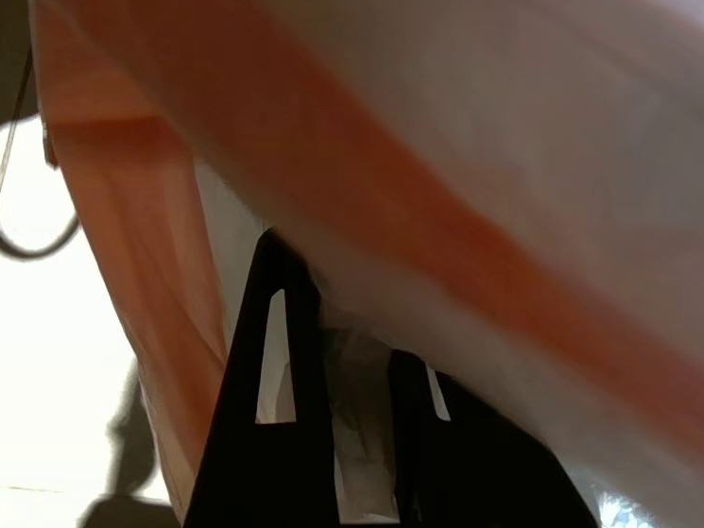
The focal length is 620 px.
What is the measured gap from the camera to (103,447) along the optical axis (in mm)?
417

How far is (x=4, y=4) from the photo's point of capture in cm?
29.5

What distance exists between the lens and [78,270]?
1.186 feet

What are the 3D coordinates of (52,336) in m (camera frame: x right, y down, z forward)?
(-0.188, 0.046, 0.369)

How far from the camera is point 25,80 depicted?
0.314 metres

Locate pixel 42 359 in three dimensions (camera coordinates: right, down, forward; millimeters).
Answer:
(-197, 61, 372)

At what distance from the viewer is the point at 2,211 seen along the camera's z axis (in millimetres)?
332

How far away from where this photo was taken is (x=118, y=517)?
447 mm

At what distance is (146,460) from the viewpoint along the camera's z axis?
43.7 cm

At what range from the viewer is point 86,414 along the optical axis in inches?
15.77

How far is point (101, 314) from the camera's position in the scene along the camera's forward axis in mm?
378
